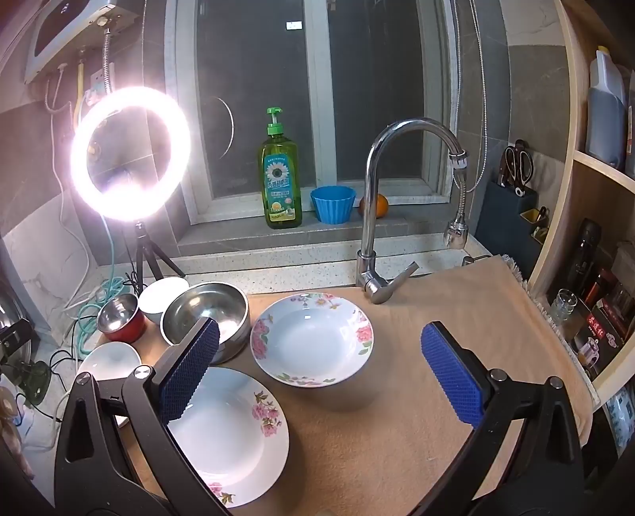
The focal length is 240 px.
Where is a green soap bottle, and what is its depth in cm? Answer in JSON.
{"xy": [278, 153], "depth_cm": 49.3}
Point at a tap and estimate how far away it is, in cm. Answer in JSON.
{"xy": [376, 287], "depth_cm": 42.2}
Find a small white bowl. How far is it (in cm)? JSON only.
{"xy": [155, 298], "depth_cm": 37.3}
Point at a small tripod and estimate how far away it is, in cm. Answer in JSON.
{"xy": [146, 248], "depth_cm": 42.3}
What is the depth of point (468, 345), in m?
0.325
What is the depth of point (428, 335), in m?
0.097
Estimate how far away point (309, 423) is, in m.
0.253
